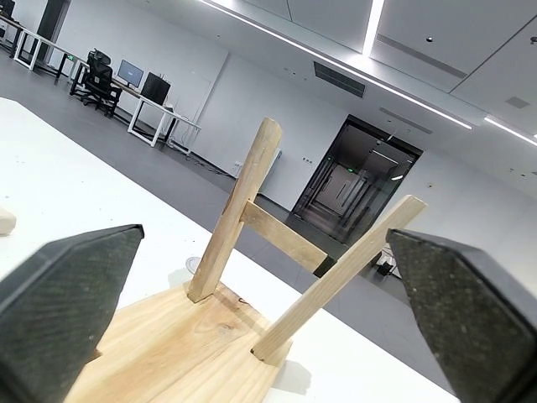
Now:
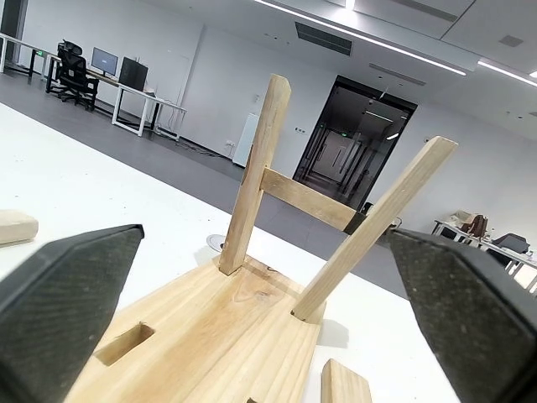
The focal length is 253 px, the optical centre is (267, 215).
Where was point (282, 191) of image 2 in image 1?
[260, 226]
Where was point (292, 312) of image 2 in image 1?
[252, 350]
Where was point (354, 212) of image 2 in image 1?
[325, 256]
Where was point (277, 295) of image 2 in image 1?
[241, 329]
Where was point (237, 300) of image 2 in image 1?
[197, 331]
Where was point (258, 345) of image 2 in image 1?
[207, 382]
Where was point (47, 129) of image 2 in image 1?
[56, 133]
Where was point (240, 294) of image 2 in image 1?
[202, 324]
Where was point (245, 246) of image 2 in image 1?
[218, 275]
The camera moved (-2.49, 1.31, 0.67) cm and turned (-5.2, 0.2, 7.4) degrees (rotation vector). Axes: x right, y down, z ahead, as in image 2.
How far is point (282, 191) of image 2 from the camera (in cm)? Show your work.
Same point in image 1: (260, 226)
Lens distortion: small
Corrected for the turn = (260, 226) rotated by (5.2, -0.2, -7.4) degrees = (259, 204)
Parallax in x = 259 - 282 = -23 px
Pixels from centre = 259 - 267 = -8 px
Depth = (focal length * move right - pixels from centre * move ahead) / parallax = (253 * (-2.49) - (-8) * 0.67) / (-23) = (-629.97 - (-5.36)) / (-23) = -624.61 / (-23) = 27.2 cm
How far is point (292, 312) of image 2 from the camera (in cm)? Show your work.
Same point in image 1: (252, 350)
Lens distortion: small
Corrected for the turn = (252, 350) rotated by (5.2, -0.2, -7.4) degrees = (267, 323)
Parallax in x = 267 - 292 = -25 px
Pixels from centre = 267 - 267 = 0 px
Depth = (focal length * move right - pixels from centre * move ahead) / parallax = (253 * (-2.49) - 0 * 0.67) / (-25) = (-629.97 - 0) / (-25) = -629.97 / (-25) = 25.2 cm
